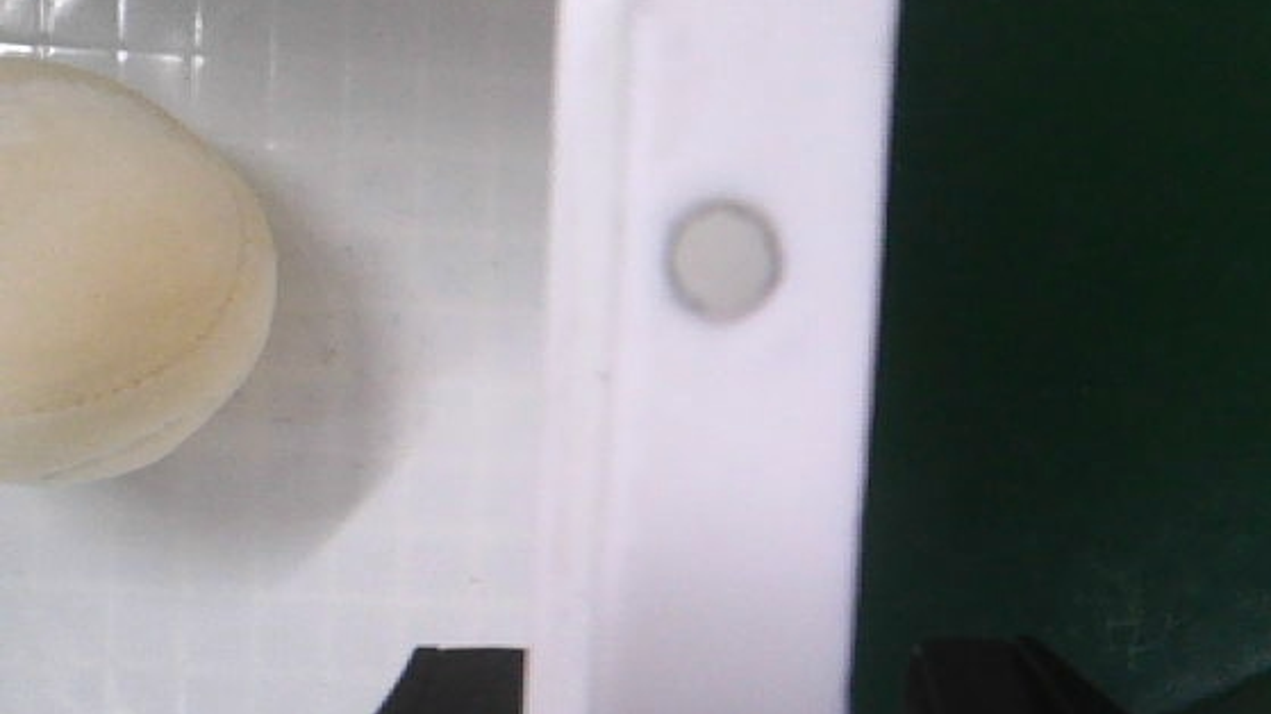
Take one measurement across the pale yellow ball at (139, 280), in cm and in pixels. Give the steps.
Physical span ≈ 7.5 cm
Edges: (139, 96), (139, 467)
Span in the image = 467 - 96 = 371 px
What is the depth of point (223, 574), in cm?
27.7
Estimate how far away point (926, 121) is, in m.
0.279
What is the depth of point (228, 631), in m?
0.278
